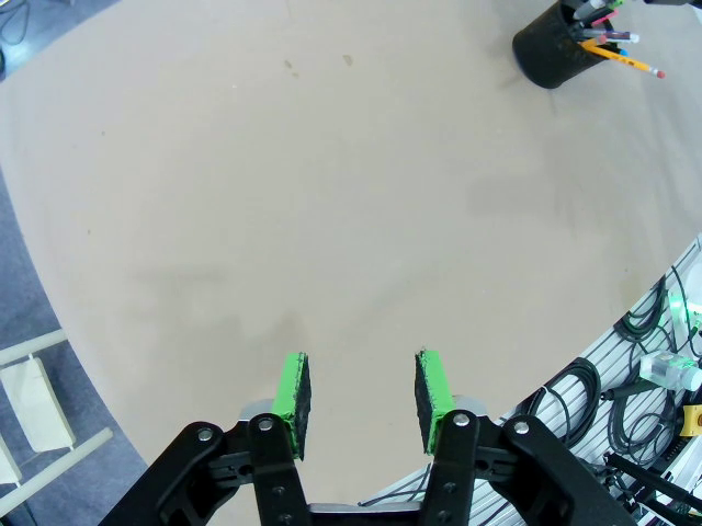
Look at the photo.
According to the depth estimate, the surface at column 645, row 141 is 42.7 cm from the camera.
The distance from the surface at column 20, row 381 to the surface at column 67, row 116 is 106.0 cm.
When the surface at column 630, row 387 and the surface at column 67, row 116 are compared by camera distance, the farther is the surface at column 630, row 387.
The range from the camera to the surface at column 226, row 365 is 34.8 cm.
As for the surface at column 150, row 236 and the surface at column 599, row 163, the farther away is the surface at column 599, row 163.
